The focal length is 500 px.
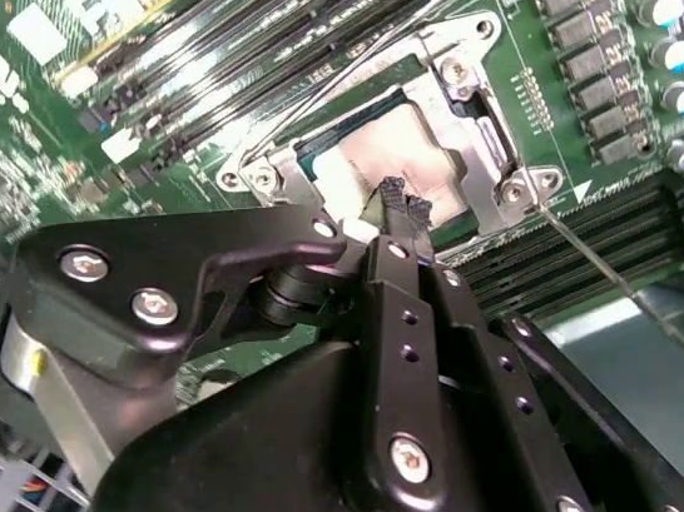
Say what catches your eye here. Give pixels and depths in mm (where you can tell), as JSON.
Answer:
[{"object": "cpu cover", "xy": [477, 140], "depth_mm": 147}, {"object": "thin wire lever", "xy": [620, 283]}]

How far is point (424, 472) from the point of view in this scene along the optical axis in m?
0.062

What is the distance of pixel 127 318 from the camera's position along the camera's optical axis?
0.219 feet

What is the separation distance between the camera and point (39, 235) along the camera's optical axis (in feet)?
0.235

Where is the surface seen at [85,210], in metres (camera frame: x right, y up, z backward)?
(-0.092, 0.016, -0.181)

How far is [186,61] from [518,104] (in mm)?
103

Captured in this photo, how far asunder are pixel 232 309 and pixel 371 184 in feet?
0.251

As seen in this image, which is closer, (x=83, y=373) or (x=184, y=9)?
(x=83, y=373)

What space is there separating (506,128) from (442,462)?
0.395 ft

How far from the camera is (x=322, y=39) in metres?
0.145

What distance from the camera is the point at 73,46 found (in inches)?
5.93

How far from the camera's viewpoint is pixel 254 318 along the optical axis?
0.108 m

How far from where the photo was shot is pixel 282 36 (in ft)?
0.473

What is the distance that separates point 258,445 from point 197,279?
0.095 feet

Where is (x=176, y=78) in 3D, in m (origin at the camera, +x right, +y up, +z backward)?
(-0.050, 0.054, -0.151)

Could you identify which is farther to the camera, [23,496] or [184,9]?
[23,496]

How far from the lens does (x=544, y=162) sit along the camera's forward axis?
165 mm

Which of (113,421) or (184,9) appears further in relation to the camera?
(184,9)
